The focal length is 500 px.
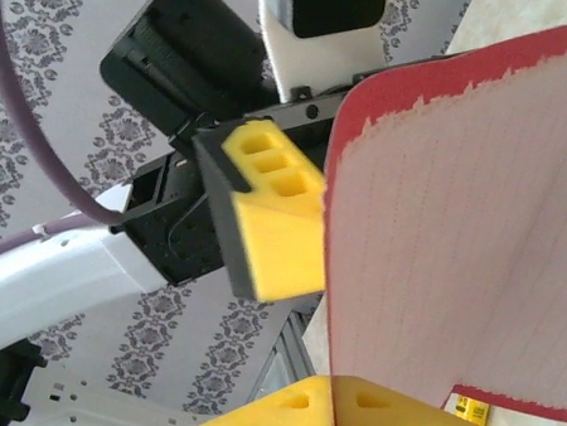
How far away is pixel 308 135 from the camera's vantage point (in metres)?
0.204

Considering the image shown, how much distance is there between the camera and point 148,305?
0.783 m

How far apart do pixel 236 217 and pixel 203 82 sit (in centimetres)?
12.8

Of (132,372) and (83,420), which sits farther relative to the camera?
(132,372)

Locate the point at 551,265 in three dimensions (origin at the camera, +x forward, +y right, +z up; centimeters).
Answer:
(15.7, 8.9, -1.7)

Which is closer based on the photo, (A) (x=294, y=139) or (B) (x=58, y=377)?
(A) (x=294, y=139)

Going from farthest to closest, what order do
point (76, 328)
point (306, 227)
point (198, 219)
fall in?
1. point (76, 328)
2. point (198, 219)
3. point (306, 227)

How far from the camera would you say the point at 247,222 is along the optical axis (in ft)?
0.446

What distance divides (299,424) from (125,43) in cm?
21.4

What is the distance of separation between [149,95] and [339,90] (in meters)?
0.100

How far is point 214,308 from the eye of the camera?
80.5cm

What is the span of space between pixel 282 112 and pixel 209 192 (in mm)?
54

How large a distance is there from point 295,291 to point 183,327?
0.706 m

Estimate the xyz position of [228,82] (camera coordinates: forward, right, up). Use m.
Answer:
(0.249, -0.027, 0.065)

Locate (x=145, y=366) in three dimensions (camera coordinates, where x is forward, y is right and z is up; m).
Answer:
(0.819, -0.221, -0.247)

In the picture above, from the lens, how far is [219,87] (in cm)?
24.9

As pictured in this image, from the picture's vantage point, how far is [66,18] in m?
0.632

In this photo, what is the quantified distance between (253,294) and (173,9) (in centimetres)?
15.0

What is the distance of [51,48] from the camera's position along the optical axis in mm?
640

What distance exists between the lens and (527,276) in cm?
16.1

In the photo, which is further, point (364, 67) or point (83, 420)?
point (83, 420)

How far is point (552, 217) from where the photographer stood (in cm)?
15.0

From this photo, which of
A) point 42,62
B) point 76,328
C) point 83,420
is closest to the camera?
point 83,420
